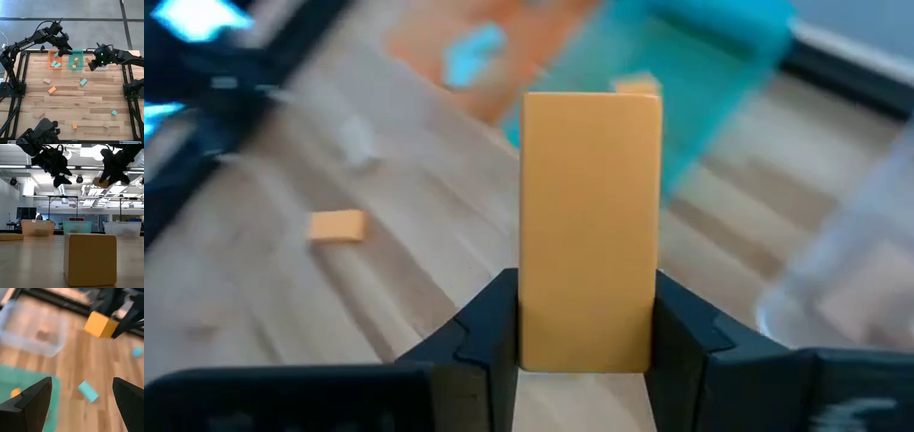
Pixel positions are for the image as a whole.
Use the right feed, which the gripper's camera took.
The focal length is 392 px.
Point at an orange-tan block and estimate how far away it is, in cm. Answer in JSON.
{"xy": [589, 228], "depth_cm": 8.3}
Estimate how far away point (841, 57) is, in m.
0.294
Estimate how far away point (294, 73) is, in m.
0.533
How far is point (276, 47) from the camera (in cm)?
53.6
